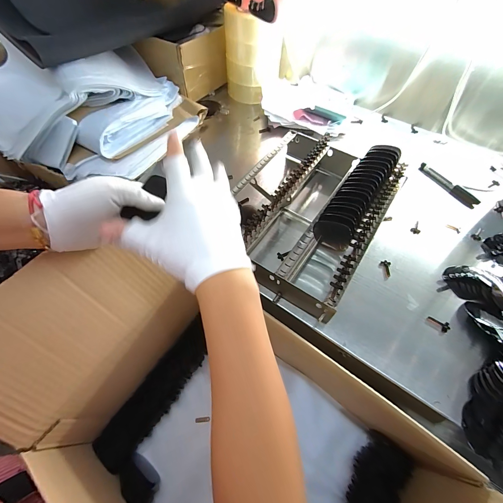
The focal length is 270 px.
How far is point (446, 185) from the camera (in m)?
0.554
